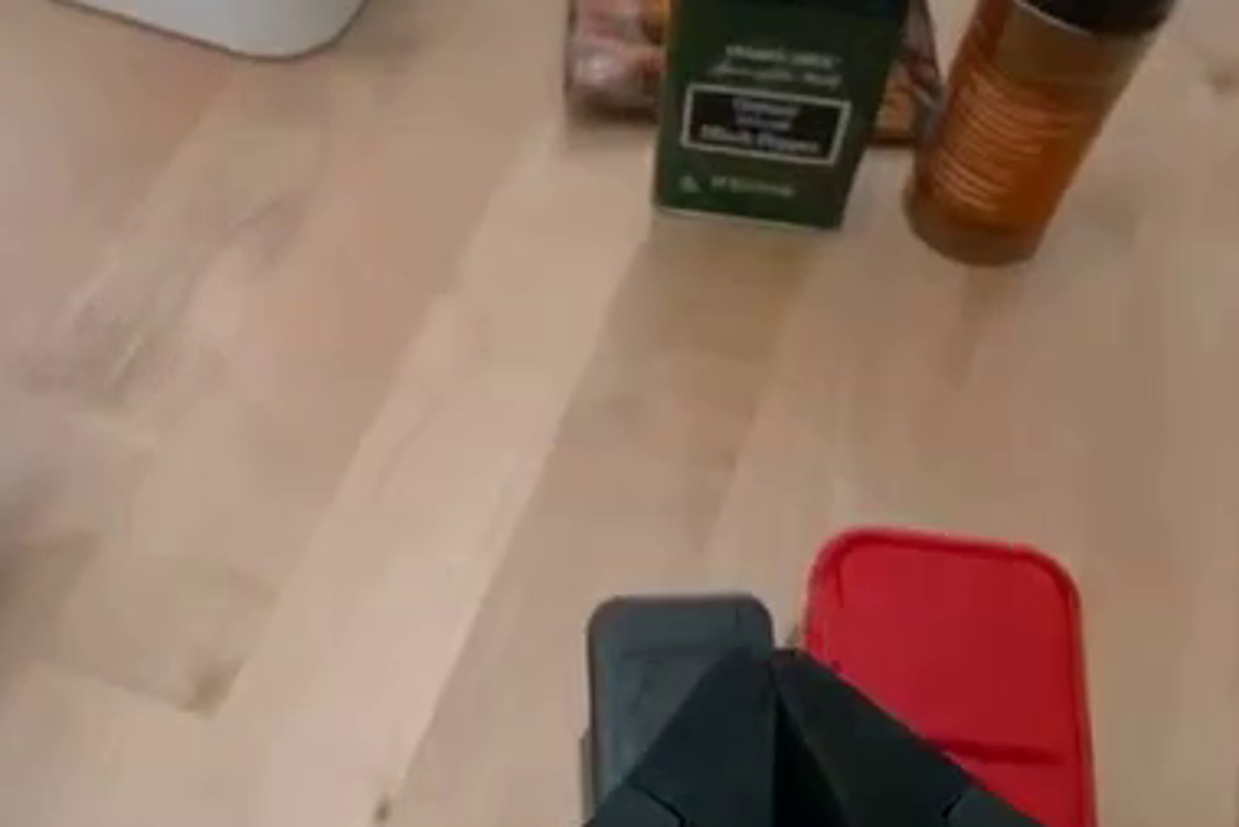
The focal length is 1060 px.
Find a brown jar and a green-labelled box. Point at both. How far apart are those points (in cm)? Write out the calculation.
Brown jar: at (1031, 93), depth ≈ 26.4 cm
Green-labelled box: at (756, 76), depth ≈ 27.1 cm
Offset in the image plane ≈ 6.9 cm
Depth offset = 27.1 − 26.4 = 0.7 cm
Total distance = √(offset in the image plane² + depth offset²) = √(6.9² + 0.7²) = 6.9 cm
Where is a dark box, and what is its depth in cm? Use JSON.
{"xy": [675, 655], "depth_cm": 17.2}
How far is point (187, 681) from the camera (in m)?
0.246
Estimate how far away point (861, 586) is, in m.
0.179
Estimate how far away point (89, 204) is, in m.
0.304
